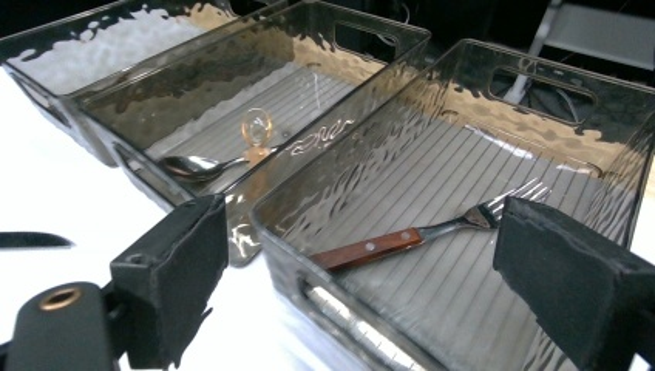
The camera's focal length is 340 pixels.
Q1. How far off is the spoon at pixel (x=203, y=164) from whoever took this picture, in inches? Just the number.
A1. 11.2

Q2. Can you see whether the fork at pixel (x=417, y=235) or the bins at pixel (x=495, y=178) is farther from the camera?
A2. bins

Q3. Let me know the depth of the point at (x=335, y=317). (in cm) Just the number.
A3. 17.9

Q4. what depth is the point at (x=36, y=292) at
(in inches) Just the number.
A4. 8.9

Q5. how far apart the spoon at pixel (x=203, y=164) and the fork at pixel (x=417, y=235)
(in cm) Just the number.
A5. 18.4

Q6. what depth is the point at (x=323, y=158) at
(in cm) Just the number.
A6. 20.2

